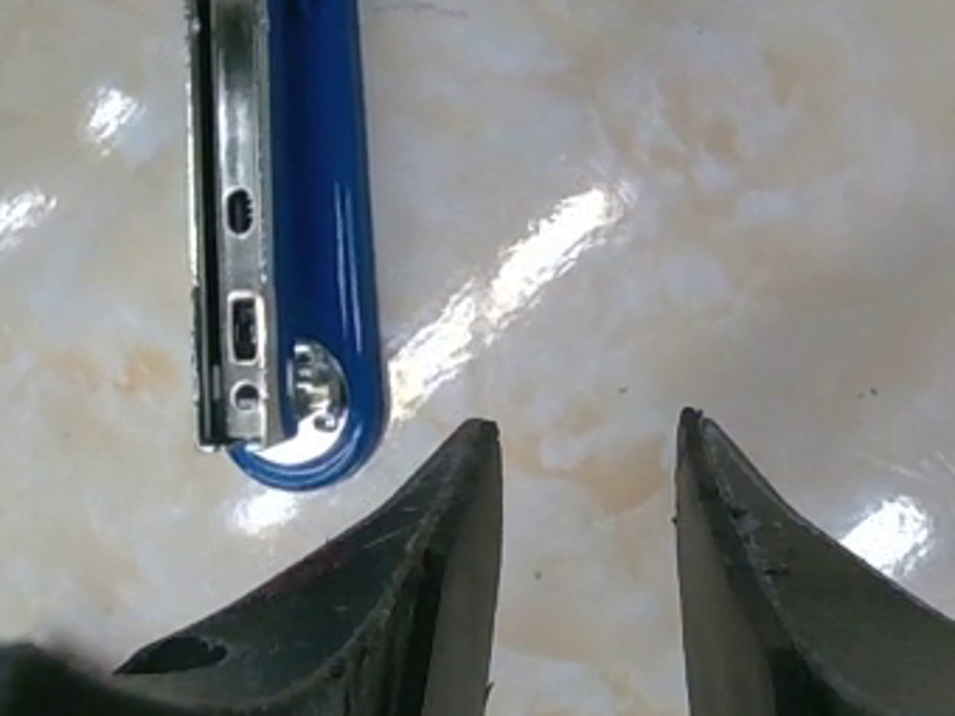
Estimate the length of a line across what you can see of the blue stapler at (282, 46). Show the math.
Actual size ≈ 3.6 cm
Opposite edges: (190, 51), (359, 42)
Apparent size = √((359 - 190)² + (51 - 42)²) = 169 px
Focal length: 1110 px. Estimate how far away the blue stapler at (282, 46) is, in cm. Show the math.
Distance from the camera = focal length · actual size / apparent size = 1110 · 3.6 / 169 = 23.6 cm
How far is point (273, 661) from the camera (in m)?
0.071
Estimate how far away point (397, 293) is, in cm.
24.5
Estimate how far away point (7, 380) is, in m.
0.257
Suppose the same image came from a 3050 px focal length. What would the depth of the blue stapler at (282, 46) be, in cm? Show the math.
Distance from the camera = focal length · actual size / apparent size = 3050 · 3.6 / 169 = 65.0 cm
